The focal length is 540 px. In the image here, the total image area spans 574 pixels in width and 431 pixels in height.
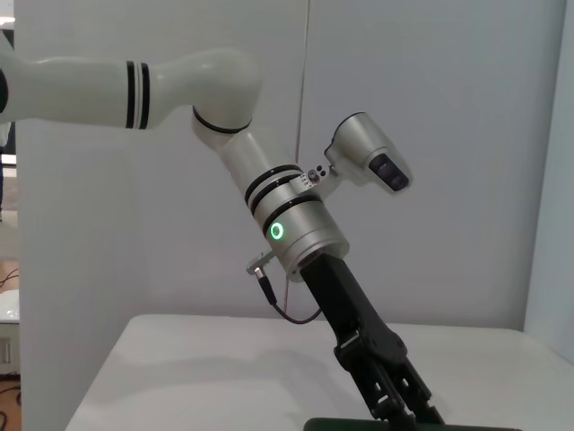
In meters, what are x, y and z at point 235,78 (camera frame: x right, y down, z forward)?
(-0.050, -0.121, 0.474)

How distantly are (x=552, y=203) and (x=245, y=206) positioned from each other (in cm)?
43.4

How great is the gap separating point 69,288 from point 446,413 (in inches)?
21.01

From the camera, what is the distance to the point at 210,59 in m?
0.469

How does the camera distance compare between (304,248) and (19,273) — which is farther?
(19,273)

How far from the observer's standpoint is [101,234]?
77.2 centimetres

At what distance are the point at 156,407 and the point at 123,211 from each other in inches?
12.73

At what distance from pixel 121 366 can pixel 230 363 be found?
4.80 inches

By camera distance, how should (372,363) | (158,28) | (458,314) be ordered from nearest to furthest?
(372,363), (158,28), (458,314)

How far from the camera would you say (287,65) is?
75.1 centimetres

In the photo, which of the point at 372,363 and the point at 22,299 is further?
the point at 22,299

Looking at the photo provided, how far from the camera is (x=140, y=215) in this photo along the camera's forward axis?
0.771 metres

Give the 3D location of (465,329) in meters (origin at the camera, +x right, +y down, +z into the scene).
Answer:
(0.261, 0.169, 0.827)

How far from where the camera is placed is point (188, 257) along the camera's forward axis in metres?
0.788

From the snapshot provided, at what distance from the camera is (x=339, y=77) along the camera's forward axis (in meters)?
0.760

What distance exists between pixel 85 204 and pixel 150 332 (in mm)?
205

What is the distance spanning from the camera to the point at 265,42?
0.743 metres

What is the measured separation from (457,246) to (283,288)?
0.269 m

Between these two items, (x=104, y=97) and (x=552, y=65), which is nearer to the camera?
(x=104, y=97)

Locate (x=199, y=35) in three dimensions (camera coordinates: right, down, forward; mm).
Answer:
(-125, -245, 734)

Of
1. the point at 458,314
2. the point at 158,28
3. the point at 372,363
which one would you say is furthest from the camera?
the point at 458,314

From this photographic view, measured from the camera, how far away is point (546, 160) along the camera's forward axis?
792 mm

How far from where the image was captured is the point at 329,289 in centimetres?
43.9
